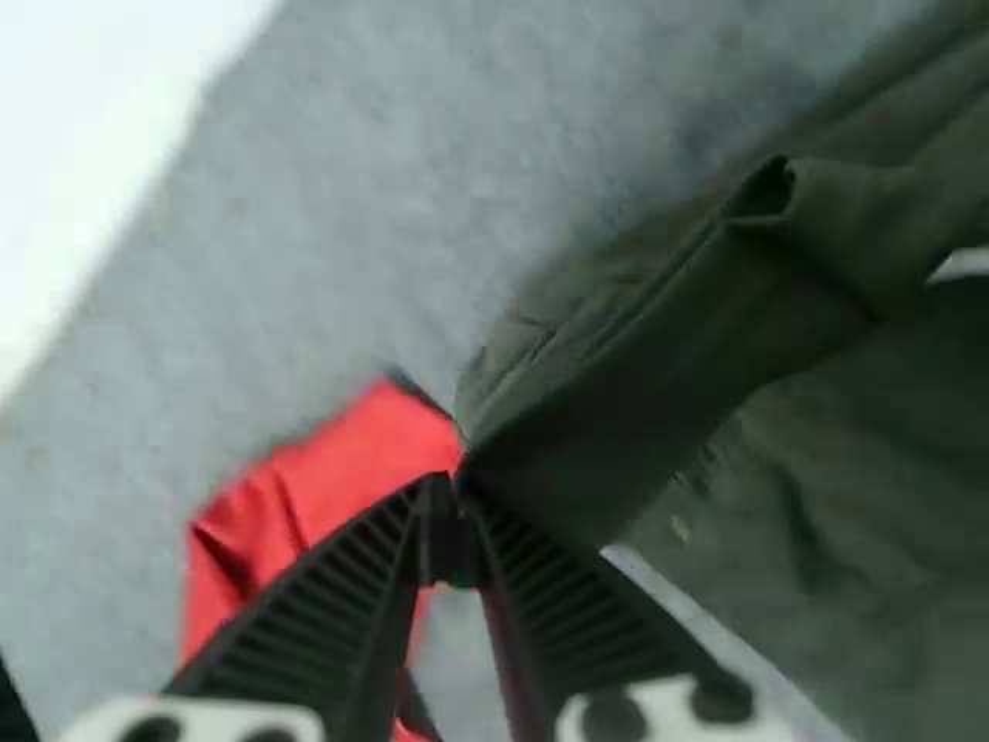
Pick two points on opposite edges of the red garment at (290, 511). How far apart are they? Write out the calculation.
Actual size ≈ 14.5 cm
Edge pixels: (184, 588), (437, 408)
Apparent size = sqrt((437 - 184)^2 + (588 - 408)^2) = 310 px
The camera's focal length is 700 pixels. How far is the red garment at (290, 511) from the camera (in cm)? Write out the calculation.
Depth = focal length * actual size / apparent size = 700 * 14.5 / 310 = 32.7 cm
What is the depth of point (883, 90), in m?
0.226
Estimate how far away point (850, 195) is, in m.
0.191
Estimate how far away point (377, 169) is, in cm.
32.6
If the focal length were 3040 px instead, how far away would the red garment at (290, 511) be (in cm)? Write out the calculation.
Depth = focal length * actual size / apparent size = 3040 * 14.5 / 310 = 142.2 cm
